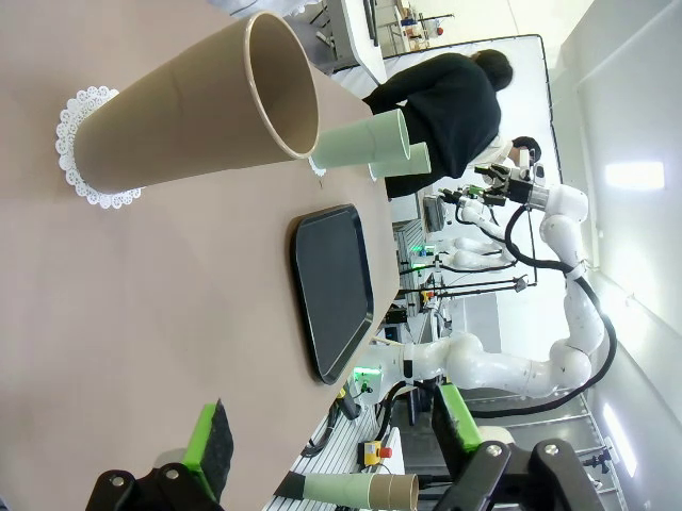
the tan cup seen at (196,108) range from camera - 0.17m
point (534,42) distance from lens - 2.98m
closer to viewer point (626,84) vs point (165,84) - point (165,84)
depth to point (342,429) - 1.02m
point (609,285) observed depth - 3.06m
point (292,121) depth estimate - 0.23m
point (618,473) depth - 2.20m
